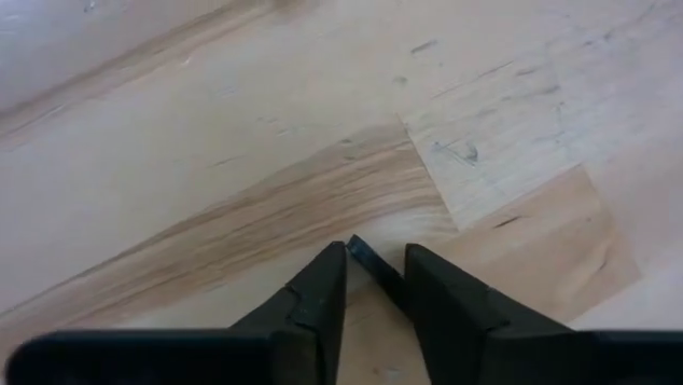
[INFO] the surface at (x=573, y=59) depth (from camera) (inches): 4
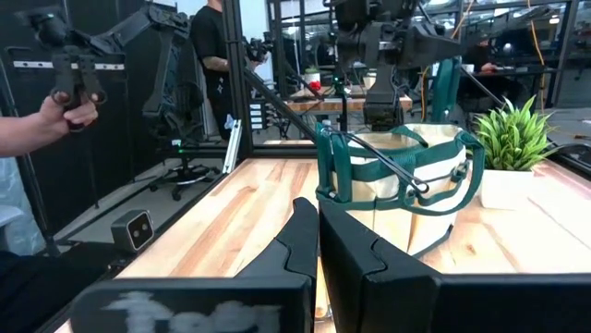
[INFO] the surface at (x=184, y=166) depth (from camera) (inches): 122
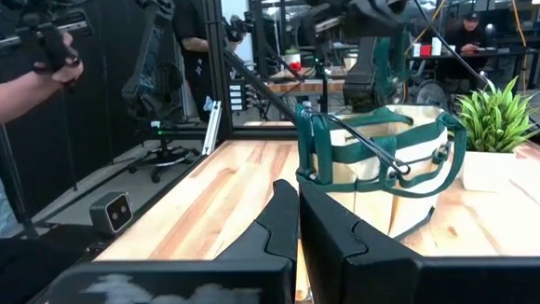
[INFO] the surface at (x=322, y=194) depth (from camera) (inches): 4
